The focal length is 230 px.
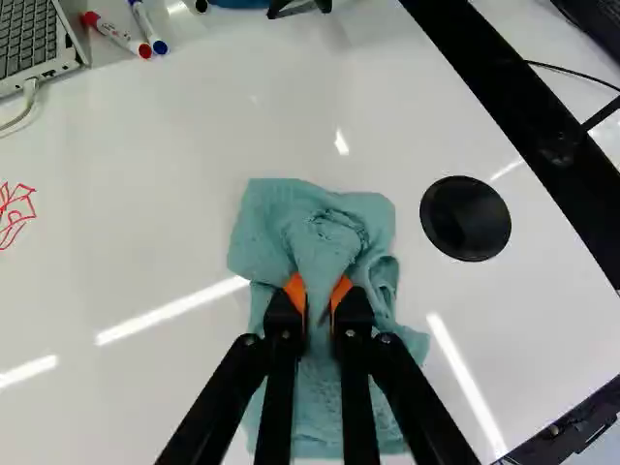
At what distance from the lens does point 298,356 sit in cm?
12.5

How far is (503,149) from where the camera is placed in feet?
0.825

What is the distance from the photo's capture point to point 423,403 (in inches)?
3.64

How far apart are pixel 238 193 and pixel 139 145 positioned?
12.6cm

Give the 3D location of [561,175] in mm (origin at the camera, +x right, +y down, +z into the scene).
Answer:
(281, -77, 262)

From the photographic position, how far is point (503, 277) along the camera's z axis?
21.6 centimetres

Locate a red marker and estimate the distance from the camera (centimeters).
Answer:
[116, 34], 27.1 centimeters

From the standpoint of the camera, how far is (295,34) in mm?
289

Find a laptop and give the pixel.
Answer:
(34, 44)

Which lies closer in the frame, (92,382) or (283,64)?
(92,382)

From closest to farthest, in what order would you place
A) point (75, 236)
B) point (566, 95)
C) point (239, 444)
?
point (239, 444) → point (75, 236) → point (566, 95)

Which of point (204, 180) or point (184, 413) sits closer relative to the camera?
point (184, 413)

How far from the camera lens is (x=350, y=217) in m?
0.205

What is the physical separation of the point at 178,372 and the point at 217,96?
0.284 m

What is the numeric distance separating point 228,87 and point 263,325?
27.7 cm

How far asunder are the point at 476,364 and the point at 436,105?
0.272 meters

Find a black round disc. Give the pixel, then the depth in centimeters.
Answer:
[466, 218], 22.9 centimeters

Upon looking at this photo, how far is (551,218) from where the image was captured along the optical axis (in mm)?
232

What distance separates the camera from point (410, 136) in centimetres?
25.3

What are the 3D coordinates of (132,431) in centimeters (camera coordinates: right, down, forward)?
(-14.8, 15.0, 17.7)

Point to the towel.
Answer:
[325,228]
